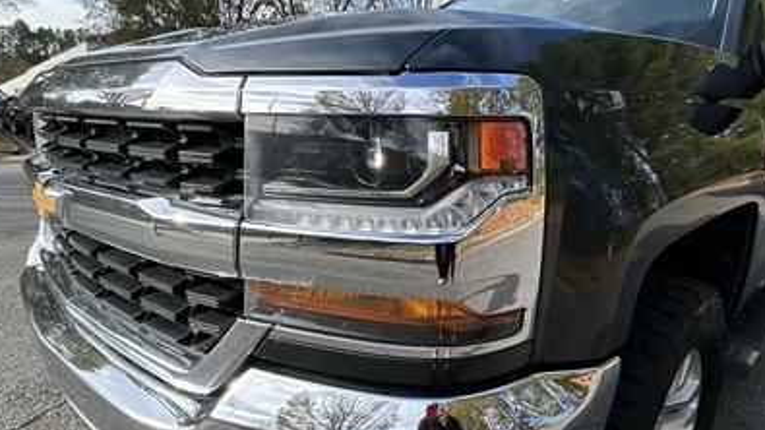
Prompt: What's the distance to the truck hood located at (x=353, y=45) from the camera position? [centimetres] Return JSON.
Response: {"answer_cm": 162.5}

